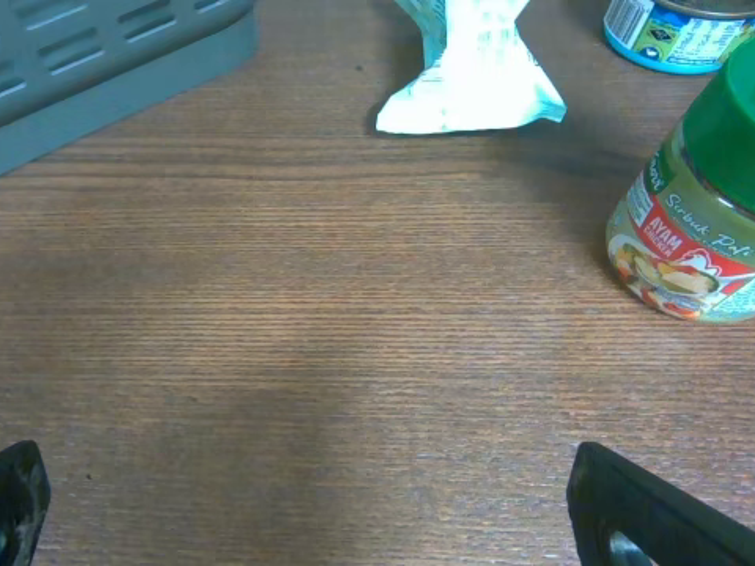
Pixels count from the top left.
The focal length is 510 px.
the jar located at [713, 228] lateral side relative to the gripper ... Right
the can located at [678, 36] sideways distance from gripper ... 186mm to the right
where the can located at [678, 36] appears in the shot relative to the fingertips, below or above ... Above
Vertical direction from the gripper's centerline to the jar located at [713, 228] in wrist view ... Up
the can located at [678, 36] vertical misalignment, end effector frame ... 78mm up
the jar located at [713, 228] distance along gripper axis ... 84mm
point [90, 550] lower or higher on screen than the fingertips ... Lower
